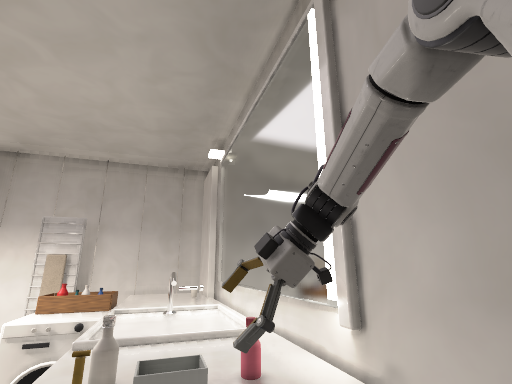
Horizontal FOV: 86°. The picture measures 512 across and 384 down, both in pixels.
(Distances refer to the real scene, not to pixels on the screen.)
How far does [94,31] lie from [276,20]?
1120 millimetres

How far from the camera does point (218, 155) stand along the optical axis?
123.44 inches

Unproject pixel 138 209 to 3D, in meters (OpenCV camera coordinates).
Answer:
(-1.591, 0.237, 3.736)

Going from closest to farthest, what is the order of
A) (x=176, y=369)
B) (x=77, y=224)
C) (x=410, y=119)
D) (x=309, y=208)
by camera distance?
(x=410, y=119) → (x=309, y=208) → (x=176, y=369) → (x=77, y=224)

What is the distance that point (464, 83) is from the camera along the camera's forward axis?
2.004 ft

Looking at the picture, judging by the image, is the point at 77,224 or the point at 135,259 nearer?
the point at 77,224

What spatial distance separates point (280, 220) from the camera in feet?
4.768

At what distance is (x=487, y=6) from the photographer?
17.0 cm

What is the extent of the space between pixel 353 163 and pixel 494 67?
0.447 metres

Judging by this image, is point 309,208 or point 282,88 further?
point 282,88

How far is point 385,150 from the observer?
13.70 inches

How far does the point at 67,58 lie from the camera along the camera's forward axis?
6.299 feet

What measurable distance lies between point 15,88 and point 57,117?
1.472ft

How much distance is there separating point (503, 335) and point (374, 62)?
1.832 feet

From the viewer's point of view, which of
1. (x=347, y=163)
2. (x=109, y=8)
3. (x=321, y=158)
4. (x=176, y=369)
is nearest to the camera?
(x=347, y=163)

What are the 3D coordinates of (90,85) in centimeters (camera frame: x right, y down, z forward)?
(-132.2, -85.1, 220.4)

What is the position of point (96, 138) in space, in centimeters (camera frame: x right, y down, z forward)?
(-179.3, -60.1, 310.2)

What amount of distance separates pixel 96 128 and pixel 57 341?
198.7 centimetres

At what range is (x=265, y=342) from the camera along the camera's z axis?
1.177 m

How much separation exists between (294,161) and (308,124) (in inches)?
7.65

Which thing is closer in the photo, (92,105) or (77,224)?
(92,105)

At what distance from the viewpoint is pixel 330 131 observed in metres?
1.037

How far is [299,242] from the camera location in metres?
0.467
